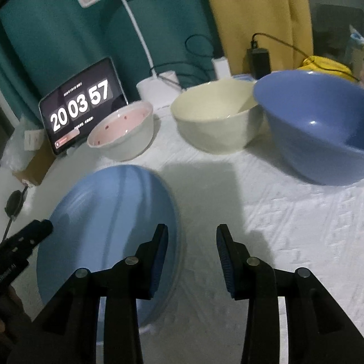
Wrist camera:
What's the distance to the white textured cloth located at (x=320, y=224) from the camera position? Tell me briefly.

Roughly 11.6 cm from the viewpoint.

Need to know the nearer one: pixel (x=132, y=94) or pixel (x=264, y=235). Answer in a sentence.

The nearer one is pixel (x=264, y=235).

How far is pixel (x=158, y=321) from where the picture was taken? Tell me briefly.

Roughly 11.2 cm.

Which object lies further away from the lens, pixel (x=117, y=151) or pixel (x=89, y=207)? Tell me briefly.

Pixel (x=117, y=151).

